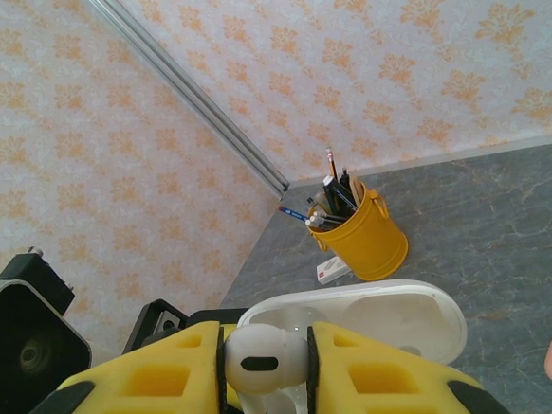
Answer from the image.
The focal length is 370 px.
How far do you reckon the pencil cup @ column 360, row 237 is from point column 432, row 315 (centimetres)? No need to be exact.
40 centimetres
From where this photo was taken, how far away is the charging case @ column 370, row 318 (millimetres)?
95 millimetres
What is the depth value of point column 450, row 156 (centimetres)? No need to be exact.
60 centimetres
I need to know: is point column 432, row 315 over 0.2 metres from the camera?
no
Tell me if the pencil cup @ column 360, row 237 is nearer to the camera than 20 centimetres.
no
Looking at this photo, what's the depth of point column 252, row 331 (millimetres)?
85 millimetres
